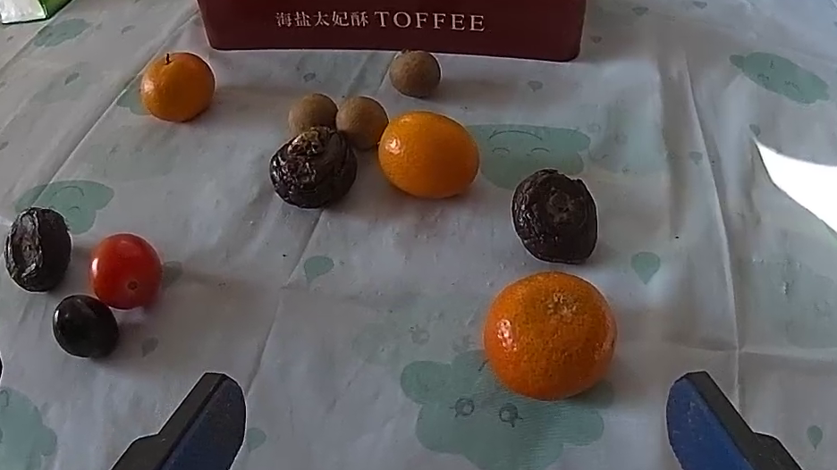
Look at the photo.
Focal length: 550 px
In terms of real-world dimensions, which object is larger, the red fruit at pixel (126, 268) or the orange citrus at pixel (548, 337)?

orange citrus

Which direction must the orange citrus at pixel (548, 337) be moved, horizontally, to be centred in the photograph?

left

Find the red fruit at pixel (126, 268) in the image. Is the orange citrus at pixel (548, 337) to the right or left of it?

right

